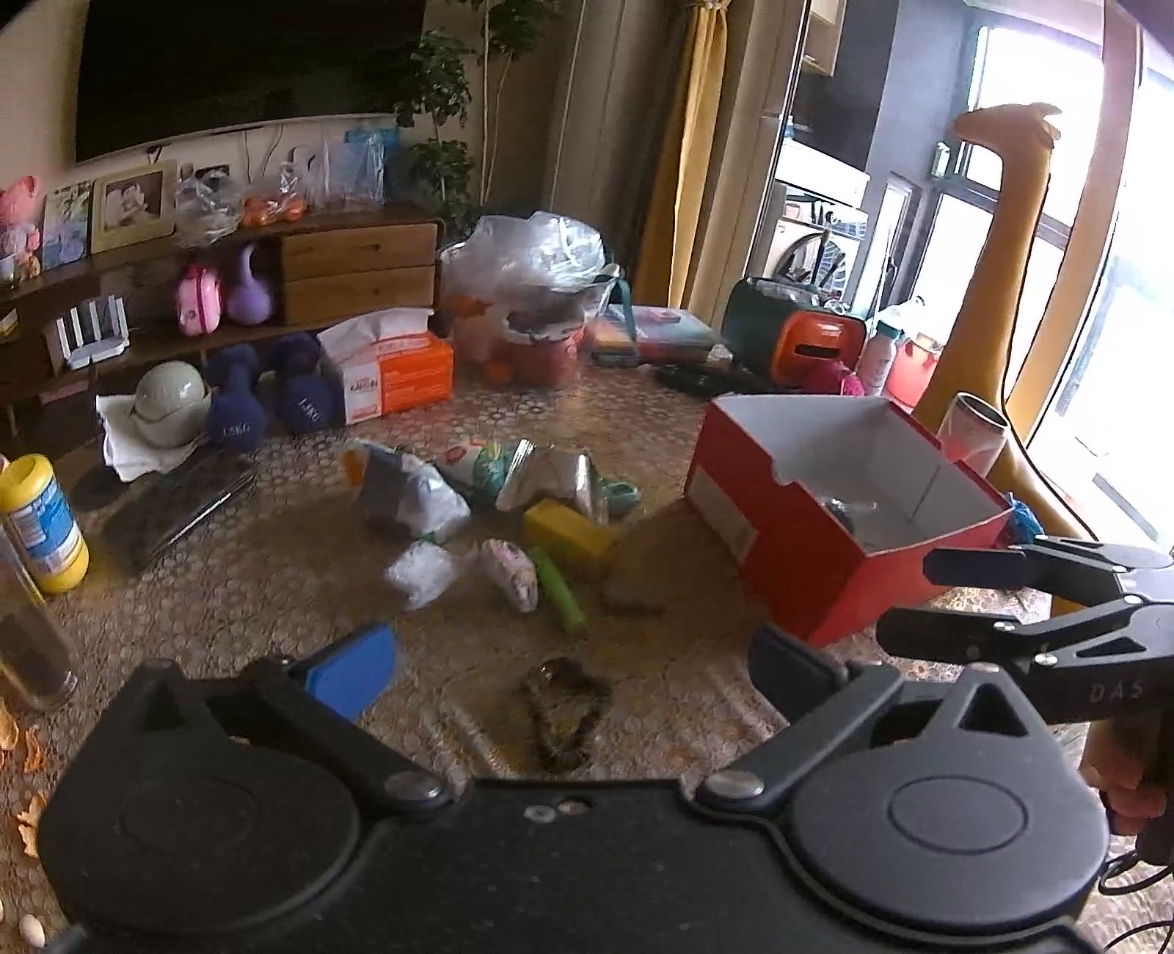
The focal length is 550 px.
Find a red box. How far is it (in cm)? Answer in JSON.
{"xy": [853, 465], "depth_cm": 61.4}
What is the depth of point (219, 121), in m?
1.162
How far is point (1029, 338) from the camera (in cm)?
91.9
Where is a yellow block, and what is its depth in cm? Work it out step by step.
Location: (580, 544)
Opposite edges: (524, 517), (610, 559)
Span in the image = √((610 - 524)² + (559 - 517)²) = 96 px
Real span ≈ 7.6 cm
Distance = focal length × real span / span in the image = 550 × 7.6 / 96 = 43.5 cm
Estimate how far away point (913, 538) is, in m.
0.537
